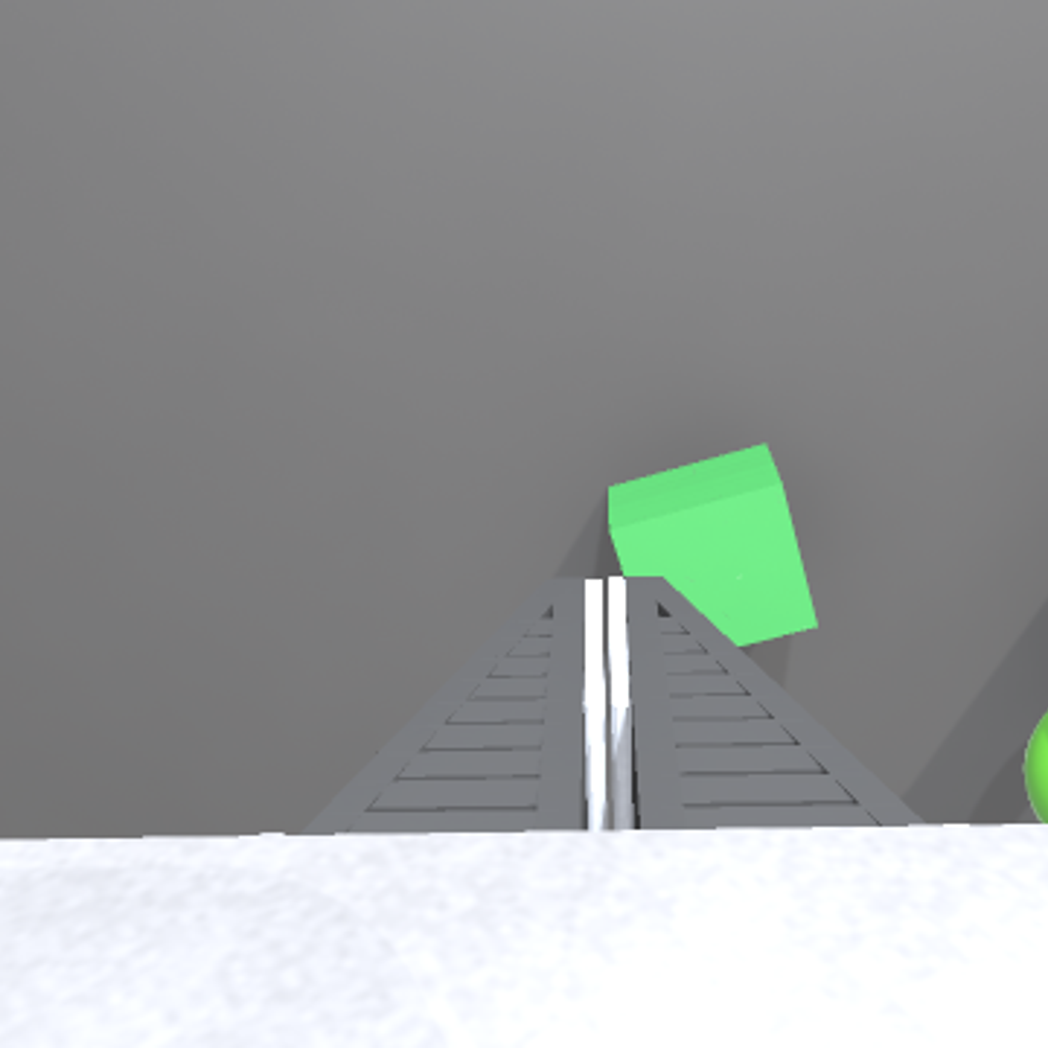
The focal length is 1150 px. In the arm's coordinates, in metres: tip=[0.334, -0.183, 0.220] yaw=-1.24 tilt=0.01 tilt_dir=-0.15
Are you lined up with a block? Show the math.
Block: at (717, 542)
Going straight down, the gripper lands at: (597, 319)
Offset right in the image ≈ 0.024 m
Offset up in the image ≈ -0.041 m
Image right, in the arm's axes = (cos(yaw), sin(yaw)) = (cos(-1.24), sin(-1.24)) = (0.325, -0.946)
Image up, in the arm's axes = (-sin(yaw), cos(yaw)) = (0.946, 0.325)
Move = offset right × image right + offset up × image up = 0.024 × (0.325, -0.946) + (-0.041) × (0.946, 0.325) = (-0.031, -0.036) m
Target = tip + move = (0.334, -0.183) + (-0.031, -0.036) = (0.303, -0.219) m
Length of the move = √((-0.031)² + (-0.036)²) = 0.048 m
Lined up (within 0.02 m)? 0.048 ≥ 0.02, so no
